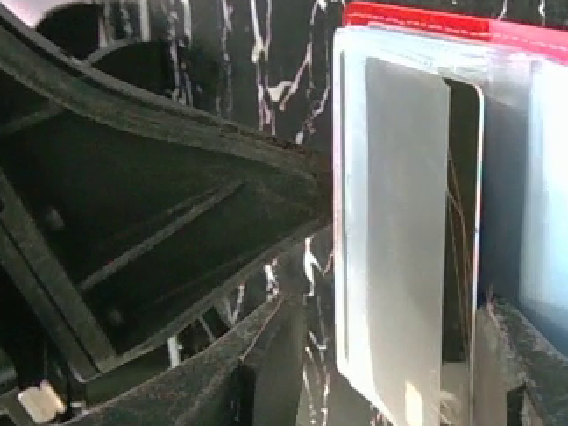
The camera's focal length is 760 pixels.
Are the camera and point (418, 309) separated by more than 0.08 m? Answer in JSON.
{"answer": true}
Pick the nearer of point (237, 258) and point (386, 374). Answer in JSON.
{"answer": "point (386, 374)"}
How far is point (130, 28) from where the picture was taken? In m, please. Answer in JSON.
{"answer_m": 0.459}
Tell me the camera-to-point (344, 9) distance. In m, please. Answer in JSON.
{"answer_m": 0.211}
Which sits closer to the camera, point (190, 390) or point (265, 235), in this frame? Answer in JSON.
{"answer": "point (190, 390)"}
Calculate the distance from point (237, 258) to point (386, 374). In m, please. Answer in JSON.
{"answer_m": 0.053}
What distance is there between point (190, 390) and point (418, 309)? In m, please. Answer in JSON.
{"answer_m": 0.074}
